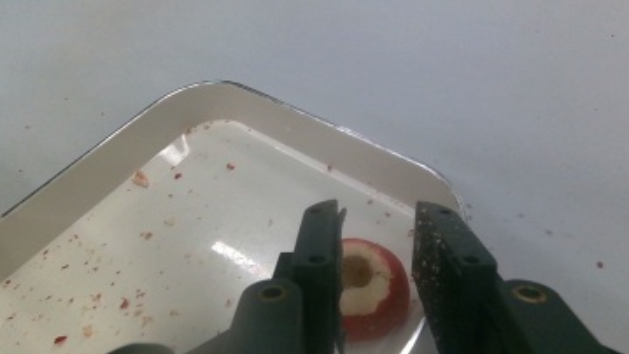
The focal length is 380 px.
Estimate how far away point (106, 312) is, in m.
0.132
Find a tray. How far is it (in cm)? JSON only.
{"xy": [118, 263], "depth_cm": 14.3}
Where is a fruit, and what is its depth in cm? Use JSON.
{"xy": [375, 297], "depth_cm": 10.5}
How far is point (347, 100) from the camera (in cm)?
18.4
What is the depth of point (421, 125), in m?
0.168
